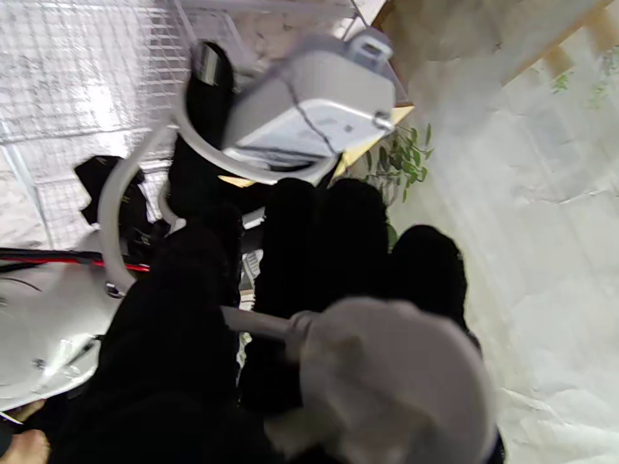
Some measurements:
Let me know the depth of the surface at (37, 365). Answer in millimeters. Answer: 204 mm
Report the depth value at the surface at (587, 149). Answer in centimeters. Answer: 54.4 cm
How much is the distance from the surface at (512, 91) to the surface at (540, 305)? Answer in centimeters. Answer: 36.4 cm
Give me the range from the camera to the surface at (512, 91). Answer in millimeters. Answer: 615 mm
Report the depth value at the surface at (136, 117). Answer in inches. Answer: 20.0 in
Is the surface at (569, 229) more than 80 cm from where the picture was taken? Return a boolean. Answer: False
